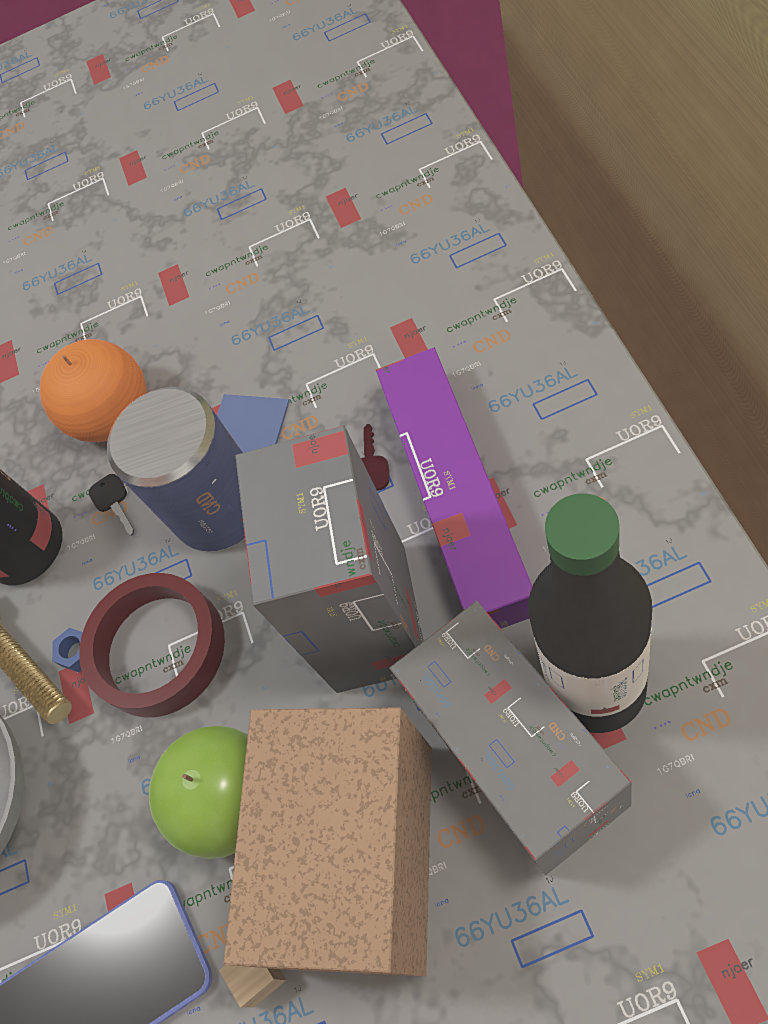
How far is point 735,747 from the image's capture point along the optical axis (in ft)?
1.85

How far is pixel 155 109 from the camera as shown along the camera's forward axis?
0.93m

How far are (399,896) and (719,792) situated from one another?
199mm

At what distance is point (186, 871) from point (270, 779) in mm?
134

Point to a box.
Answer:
(514,737)

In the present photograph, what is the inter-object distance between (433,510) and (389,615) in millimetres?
121

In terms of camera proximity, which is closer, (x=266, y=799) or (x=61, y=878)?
(x=266, y=799)

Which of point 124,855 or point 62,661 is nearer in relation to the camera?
point 124,855

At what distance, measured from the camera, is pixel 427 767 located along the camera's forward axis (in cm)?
58.5

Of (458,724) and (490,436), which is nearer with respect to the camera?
(458,724)

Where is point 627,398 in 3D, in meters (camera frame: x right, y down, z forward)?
(0.171, -0.080, 0.682)

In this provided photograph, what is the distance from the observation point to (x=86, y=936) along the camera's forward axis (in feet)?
1.94

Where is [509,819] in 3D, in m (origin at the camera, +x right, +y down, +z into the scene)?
(0.065, 0.160, 0.505)

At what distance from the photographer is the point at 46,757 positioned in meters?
0.66

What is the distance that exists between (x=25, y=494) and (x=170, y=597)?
0.13 meters

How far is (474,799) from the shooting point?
0.58 m

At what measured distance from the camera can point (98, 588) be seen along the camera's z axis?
709 mm

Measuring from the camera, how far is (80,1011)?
0.57 metres
